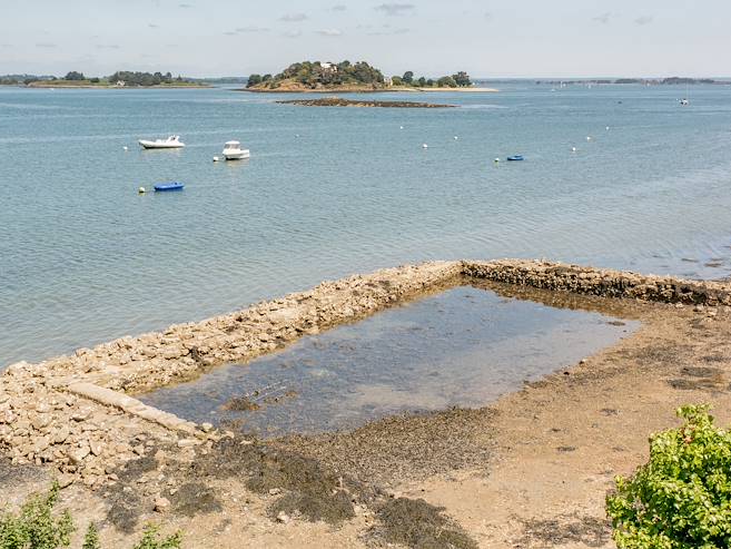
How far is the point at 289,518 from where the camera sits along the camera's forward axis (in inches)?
594

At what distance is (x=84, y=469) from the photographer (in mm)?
16744

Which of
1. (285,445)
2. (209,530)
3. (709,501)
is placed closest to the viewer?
(709,501)

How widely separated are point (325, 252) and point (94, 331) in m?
15.3

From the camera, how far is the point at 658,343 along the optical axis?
2618 centimetres

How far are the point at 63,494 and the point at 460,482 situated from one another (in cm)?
884

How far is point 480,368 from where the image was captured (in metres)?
24.8

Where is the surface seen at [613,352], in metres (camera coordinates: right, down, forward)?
(8.73, 2.74, 25.74)

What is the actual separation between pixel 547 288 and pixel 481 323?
564 cm

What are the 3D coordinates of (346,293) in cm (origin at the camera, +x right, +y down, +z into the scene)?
(-80, 80, 3098)

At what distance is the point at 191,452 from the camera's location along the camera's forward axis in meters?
17.6

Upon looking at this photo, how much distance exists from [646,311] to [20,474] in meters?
23.7

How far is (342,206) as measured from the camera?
53297mm

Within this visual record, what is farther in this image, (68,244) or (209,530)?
(68,244)

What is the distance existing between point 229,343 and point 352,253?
51.1ft

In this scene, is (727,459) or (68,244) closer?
(727,459)

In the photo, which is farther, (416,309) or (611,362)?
(416,309)

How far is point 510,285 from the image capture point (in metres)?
34.2

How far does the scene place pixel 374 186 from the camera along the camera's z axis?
204 ft

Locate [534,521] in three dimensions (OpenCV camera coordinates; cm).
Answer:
(352, 514, 1519)

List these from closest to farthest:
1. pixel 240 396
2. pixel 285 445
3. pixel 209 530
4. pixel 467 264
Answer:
pixel 209 530
pixel 285 445
pixel 240 396
pixel 467 264

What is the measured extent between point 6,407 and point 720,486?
58.4 feet

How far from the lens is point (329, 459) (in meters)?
17.9
